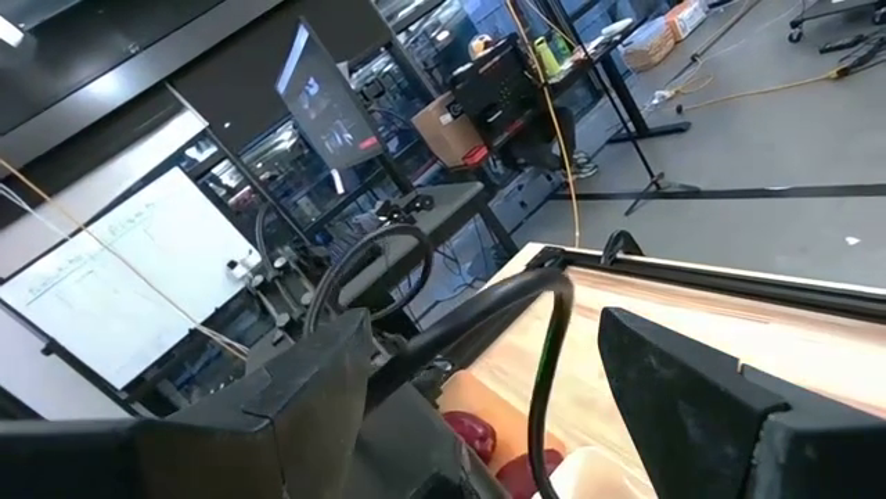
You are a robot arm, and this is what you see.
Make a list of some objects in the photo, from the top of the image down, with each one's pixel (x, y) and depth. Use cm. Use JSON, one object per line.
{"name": "cardboard box", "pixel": [652, 42], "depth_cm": 425.8}
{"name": "green bottle", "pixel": [559, 45], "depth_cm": 309.4}
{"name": "black monitor", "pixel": [323, 104], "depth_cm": 116.8}
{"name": "cardboard box", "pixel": [446, 130], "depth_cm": 255.2}
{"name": "black tripod stand", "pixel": [656, 182], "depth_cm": 281.0}
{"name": "black desk", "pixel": [456, 205], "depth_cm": 111.2}
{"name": "whiteboard", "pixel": [80, 295], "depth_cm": 285.4}

